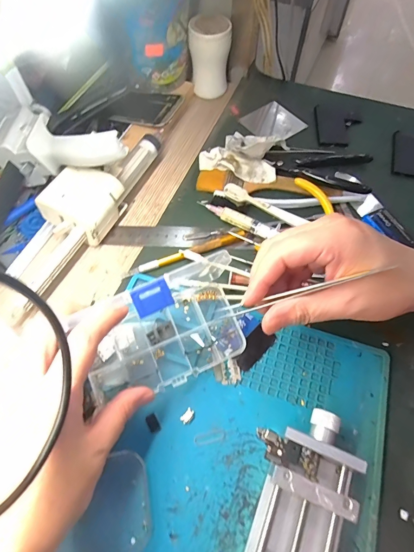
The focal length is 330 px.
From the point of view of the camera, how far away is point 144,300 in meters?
0.216

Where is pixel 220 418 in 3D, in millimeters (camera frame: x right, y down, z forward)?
(11, 116, 268)

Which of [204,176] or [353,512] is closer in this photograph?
[353,512]

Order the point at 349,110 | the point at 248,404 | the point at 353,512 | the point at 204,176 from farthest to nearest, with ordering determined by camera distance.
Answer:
the point at 349,110 → the point at 204,176 → the point at 248,404 → the point at 353,512

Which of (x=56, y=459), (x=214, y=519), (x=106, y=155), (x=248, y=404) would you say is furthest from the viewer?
(x=106, y=155)

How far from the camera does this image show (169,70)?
0.420 metres

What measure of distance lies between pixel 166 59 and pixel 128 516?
0.473 m

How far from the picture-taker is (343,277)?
0.718 feet

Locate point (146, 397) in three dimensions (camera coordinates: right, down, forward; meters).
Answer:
(-0.045, 0.091, 0.245)

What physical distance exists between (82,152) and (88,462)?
10.30 inches

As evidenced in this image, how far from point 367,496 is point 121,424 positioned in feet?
0.614

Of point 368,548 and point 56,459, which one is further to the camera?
point 368,548

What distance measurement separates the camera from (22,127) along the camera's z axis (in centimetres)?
33.7

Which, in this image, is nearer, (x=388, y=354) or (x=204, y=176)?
(x=388, y=354)

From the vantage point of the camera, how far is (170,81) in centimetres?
43.1

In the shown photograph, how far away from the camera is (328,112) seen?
1.446 ft

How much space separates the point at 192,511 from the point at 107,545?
62 mm

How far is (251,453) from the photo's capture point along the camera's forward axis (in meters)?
0.255

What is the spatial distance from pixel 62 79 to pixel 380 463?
54.0cm

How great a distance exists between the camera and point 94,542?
229 millimetres

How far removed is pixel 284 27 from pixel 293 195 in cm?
86.4

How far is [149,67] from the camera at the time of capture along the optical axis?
1.340ft

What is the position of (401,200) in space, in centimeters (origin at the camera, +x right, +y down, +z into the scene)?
(21.9, -8.5, 37.0)
